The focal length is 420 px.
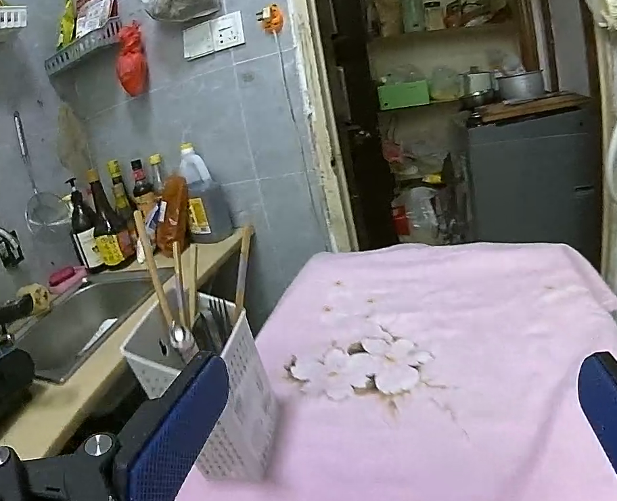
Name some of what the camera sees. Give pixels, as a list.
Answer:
- holder (238,393)

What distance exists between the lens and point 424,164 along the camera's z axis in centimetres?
208.8

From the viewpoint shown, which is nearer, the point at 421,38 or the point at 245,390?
the point at 245,390

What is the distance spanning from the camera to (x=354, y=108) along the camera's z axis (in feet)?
5.712

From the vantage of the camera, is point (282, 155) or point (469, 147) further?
point (469, 147)

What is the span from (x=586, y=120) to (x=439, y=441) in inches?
47.26

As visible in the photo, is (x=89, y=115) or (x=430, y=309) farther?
(x=89, y=115)

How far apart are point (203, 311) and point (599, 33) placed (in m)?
0.974

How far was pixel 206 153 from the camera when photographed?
1.058 metres

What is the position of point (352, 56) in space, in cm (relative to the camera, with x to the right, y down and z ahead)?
(16.4, -84.3, 167.2)

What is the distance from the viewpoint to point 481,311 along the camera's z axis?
524 mm

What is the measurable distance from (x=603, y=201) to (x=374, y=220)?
3.446 feet

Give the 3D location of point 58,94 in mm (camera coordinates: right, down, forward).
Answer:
(-791, -447, 1041)

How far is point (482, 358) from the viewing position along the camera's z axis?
0.440 metres

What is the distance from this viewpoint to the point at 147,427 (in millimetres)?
83

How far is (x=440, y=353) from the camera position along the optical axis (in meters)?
0.471

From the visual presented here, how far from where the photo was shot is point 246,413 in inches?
14.33

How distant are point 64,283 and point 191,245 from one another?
409 mm
